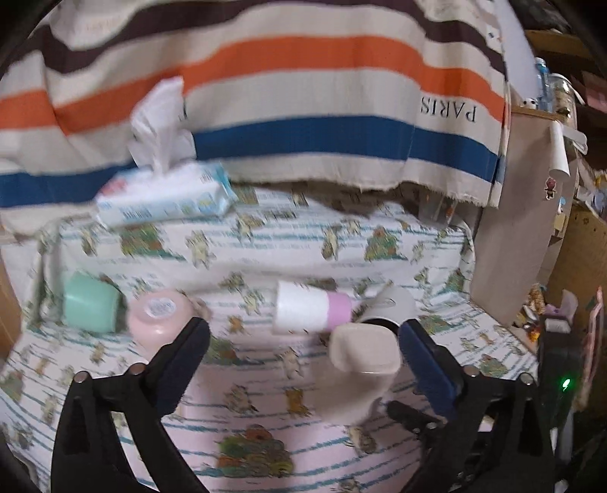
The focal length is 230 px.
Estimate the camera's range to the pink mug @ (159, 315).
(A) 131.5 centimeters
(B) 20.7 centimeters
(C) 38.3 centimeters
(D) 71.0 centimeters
(B) 20.7 centimeters
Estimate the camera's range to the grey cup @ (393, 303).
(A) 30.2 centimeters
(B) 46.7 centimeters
(A) 30.2 centimeters
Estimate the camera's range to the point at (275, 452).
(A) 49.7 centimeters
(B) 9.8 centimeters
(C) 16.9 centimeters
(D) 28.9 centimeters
(C) 16.9 centimeters
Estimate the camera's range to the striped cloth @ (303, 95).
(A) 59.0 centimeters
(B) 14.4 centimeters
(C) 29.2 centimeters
(C) 29.2 centimeters
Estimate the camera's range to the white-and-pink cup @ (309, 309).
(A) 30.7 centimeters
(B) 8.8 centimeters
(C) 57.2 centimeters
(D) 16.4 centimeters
(A) 30.7 centimeters
